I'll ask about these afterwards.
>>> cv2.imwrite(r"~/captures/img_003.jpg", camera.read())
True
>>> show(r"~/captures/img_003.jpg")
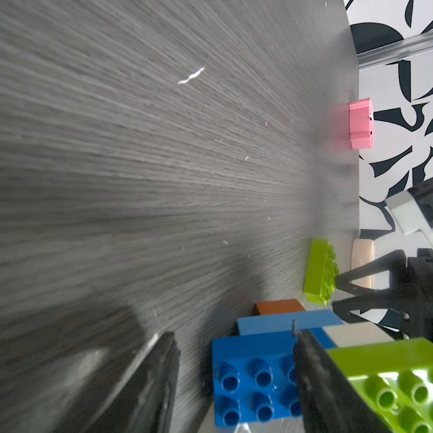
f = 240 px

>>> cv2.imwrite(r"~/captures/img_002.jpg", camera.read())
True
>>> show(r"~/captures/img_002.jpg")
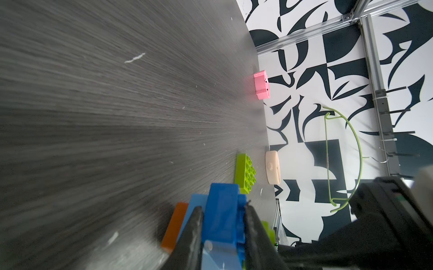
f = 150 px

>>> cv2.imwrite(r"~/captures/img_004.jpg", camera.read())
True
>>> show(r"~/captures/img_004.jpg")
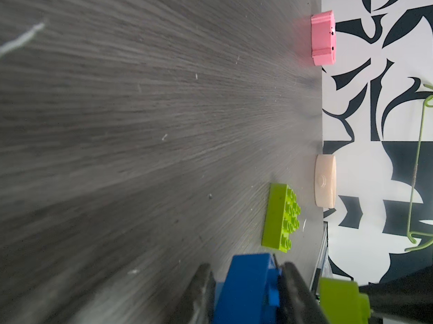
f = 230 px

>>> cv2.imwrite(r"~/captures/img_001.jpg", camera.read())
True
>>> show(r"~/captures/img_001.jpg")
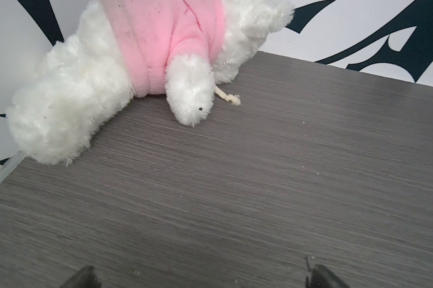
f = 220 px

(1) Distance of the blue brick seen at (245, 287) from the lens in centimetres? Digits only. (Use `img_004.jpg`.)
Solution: 8.9
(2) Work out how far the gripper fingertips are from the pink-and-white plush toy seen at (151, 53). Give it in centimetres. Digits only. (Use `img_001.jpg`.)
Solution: 19.3
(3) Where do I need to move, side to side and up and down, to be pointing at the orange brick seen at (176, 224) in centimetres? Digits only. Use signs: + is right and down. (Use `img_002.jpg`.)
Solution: (-3.6, 2.9)
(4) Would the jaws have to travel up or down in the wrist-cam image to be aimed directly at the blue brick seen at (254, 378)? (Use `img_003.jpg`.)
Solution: down
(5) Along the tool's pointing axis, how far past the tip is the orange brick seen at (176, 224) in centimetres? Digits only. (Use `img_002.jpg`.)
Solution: 1.3
